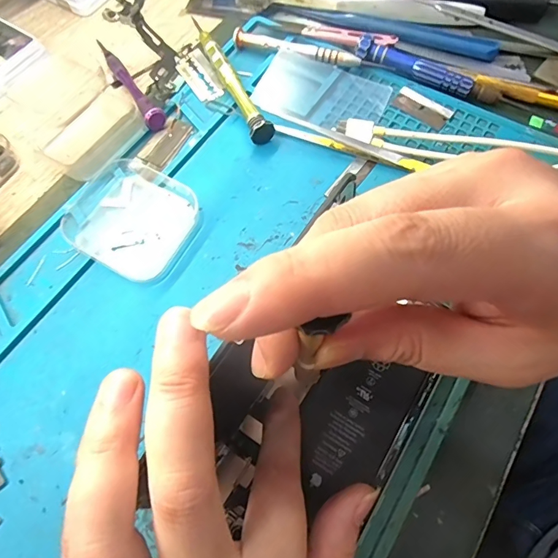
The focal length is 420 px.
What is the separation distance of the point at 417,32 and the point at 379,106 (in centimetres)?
7.3

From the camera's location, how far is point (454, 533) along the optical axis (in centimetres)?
18.6

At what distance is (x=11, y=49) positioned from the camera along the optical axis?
1.066 ft

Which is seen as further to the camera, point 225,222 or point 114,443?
point 225,222

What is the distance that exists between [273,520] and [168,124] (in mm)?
243

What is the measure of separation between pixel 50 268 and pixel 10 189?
0.236ft

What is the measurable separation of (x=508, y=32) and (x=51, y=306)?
34.8cm

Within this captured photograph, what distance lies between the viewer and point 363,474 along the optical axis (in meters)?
0.19

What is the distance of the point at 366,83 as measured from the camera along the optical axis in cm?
29.2

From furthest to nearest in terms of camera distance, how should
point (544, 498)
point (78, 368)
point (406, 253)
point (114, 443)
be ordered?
1. point (544, 498)
2. point (78, 368)
3. point (114, 443)
4. point (406, 253)

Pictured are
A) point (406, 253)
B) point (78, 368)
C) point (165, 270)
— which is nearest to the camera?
point (406, 253)

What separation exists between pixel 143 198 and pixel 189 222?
0.03m

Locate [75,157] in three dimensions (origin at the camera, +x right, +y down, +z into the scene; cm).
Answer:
(-13.5, -8.0, 27.9)

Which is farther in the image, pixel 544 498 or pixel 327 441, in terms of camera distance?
pixel 544 498

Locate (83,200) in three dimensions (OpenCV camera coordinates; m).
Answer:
(-0.120, -0.048, 0.258)

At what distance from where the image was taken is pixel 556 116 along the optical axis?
277 mm

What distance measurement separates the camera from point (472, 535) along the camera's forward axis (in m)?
0.19

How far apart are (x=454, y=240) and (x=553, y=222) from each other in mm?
27

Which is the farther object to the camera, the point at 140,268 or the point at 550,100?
the point at 550,100

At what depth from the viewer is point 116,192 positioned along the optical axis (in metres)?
0.26

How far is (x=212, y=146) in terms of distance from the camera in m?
0.28

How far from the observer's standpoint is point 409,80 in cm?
29.1

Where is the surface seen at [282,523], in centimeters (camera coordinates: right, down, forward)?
(0.1, 8.5, 14.6)
